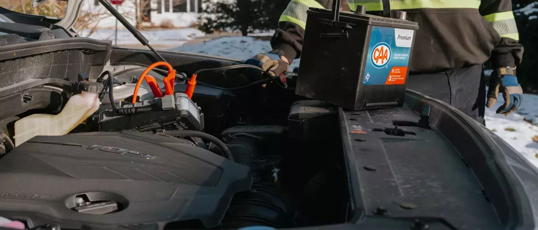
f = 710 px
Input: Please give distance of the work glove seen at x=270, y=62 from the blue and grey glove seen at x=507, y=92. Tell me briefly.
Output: approx 0.81 meters
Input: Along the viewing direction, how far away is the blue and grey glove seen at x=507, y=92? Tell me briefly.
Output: Close to 2.26 meters.
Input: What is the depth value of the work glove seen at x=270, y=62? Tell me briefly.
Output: Approximately 1.96 meters.
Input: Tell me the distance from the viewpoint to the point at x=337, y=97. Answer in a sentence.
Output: The depth is 1.64 meters.
